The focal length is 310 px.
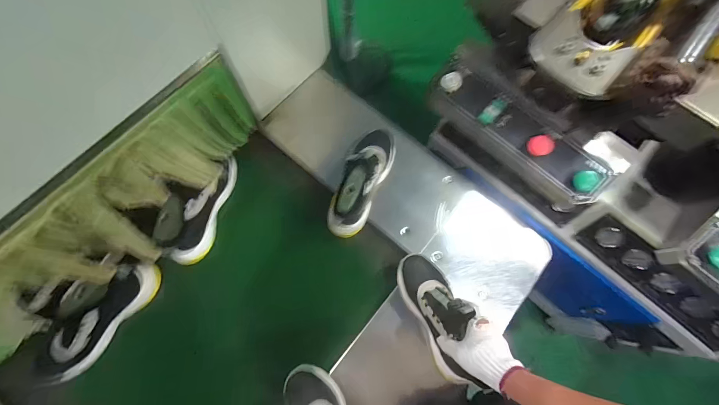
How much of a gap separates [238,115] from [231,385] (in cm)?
58.7

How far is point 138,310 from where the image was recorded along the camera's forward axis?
2.157ft

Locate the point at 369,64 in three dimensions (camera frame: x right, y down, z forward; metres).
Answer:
(0.051, -0.698, 1.558)

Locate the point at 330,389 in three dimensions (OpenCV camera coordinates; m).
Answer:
(-0.057, 0.365, 0.601)

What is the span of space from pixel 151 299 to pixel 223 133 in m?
0.397

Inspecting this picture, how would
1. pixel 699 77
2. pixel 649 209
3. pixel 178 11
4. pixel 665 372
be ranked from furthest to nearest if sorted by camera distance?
pixel 665 372
pixel 649 209
pixel 699 77
pixel 178 11

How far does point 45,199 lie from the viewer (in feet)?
1.597

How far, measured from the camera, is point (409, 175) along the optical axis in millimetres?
747

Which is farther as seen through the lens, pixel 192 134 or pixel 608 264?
pixel 608 264

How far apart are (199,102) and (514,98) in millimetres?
640

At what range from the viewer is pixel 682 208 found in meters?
0.660

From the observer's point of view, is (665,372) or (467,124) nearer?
(467,124)

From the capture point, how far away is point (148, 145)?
57.6cm

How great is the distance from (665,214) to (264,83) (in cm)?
95.6

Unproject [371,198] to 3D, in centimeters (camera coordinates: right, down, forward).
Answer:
(2.9, -1.0, 72.9)

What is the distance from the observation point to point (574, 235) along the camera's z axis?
2.569ft

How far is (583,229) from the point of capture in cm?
77.0

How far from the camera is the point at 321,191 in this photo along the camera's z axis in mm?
735

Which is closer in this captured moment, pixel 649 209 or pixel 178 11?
pixel 178 11

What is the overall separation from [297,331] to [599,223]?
2.492ft

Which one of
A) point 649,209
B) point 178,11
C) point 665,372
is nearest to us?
point 178,11

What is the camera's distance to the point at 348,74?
155.2 cm

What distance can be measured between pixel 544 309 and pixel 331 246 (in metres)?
1.047
